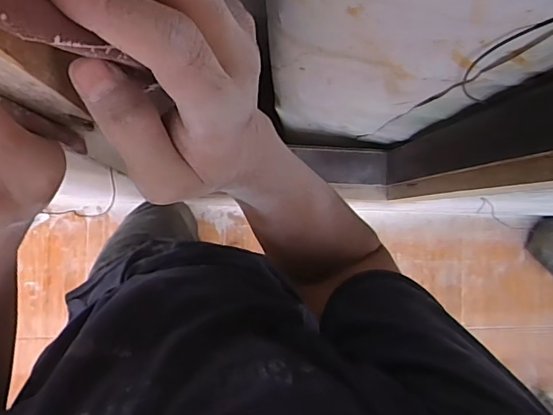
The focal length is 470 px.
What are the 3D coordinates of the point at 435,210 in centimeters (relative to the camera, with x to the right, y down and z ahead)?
(48.3, 0.9, 141.4)

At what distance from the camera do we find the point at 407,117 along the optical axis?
73.0 centimetres

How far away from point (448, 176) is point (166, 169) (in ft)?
1.97

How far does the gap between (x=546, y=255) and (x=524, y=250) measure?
0.198ft

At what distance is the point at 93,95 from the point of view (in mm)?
180

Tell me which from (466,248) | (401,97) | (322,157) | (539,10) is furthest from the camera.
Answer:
(466,248)

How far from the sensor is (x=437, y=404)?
0.25 m

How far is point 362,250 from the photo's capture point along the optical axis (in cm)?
41.0

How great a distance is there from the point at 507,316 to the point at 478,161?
1.07m

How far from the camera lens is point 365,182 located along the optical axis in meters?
0.93

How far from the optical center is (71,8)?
12.9 cm

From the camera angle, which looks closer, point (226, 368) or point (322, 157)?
point (226, 368)

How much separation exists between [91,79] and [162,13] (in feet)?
0.17

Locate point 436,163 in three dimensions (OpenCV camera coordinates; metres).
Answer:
(0.257, -0.071, 0.747)

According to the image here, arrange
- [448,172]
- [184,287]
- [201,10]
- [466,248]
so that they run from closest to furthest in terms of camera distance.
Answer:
1. [201,10]
2. [184,287]
3. [448,172]
4. [466,248]

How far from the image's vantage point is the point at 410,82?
0.55 m

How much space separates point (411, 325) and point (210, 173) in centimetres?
18.9

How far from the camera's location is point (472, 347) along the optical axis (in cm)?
31.2

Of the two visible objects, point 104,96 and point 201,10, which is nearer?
point 201,10

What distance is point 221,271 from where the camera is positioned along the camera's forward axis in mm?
519

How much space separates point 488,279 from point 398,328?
52.39 inches

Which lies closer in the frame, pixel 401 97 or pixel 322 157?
pixel 401 97

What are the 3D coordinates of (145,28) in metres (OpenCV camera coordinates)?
(-0.038, -0.052, 0.139)
